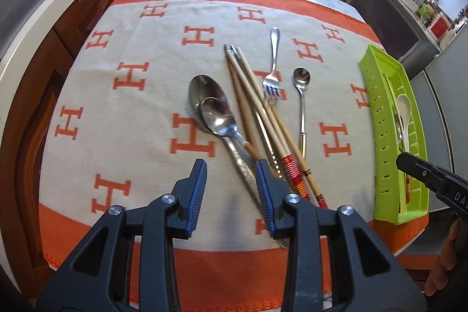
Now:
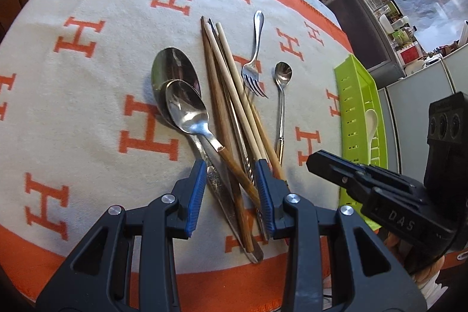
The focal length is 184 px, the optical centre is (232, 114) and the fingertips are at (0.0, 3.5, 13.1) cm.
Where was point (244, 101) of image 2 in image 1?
[266, 106]
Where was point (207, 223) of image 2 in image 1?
[238, 207]
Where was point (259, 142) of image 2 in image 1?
[281, 139]
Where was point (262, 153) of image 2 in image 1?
[285, 149]
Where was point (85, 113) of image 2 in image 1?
[143, 129]
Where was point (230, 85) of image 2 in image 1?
[253, 96]
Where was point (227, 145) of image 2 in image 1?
[253, 143]
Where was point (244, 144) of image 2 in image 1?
[269, 142]
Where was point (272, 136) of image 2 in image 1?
[295, 133]
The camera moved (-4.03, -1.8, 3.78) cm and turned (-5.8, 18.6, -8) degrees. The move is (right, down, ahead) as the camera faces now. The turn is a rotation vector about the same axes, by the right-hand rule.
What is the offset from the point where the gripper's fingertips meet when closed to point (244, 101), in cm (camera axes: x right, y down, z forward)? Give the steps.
Same point in image 1: (266, 106)
Lens distortion: small
Corrected for the turn = (266, 106) rotated by (5.8, -18.6, 8) degrees = (208, 88)
Disparity in x = 208 - 244 = -36 px
Pixels from centre = 208 - 232 = -24 px
Depth = (focal length · move right - pixels from centre · move ahead) / disparity = (184 · (-4.03) - (-24) · 3.78) / (-36) = (-741.52 - (-90.72)) / (-36) = -650.8 / (-36) = 18.1 cm
Right of the camera = (x - centre x) · depth / focal length = (244 - 232) · 18.1 / 184 = 1.2 cm
Down from the camera = (y - centre y) · depth / focal length = (101 - 114) · 18.1 / 184 = -1.3 cm
Offset = (right, down, depth) - fingertips = (1.2, -1.3, 18.1) - (0.0, 3.5, 13.1) = (1.2, -4.8, 5.0) cm
Between the fingers? no
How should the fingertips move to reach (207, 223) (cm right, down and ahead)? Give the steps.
Same point in image 1: (238, 207)
Lens distortion: too large to triangulate
Depth ≈ 13.5 cm
Right of the camera ≈ -2.1 cm
Down from the camera ≈ 9.2 cm
Offset = (right, down, depth) - fingertips = (-2.1, 9.2, 13.5) - (0.0, 3.5, 13.1) = (-2.1, 5.7, 0.4) cm
Between the fingers? no
